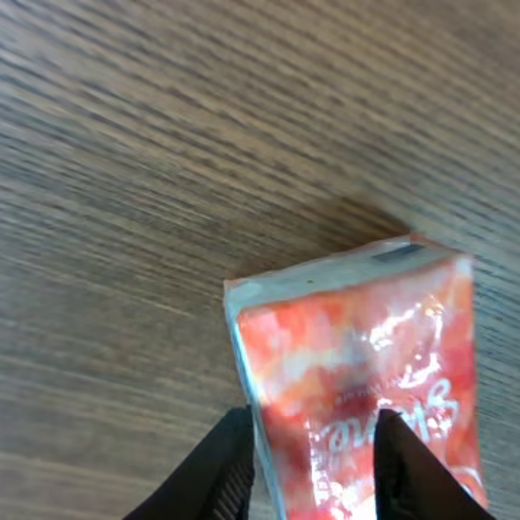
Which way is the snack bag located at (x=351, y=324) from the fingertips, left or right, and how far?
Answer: 0.3 inches to the right
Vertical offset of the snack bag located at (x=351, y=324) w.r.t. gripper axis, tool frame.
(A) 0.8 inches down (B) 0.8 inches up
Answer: (B) 0.8 inches up
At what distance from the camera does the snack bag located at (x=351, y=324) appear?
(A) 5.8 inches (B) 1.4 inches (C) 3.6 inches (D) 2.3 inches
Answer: (C) 3.6 inches
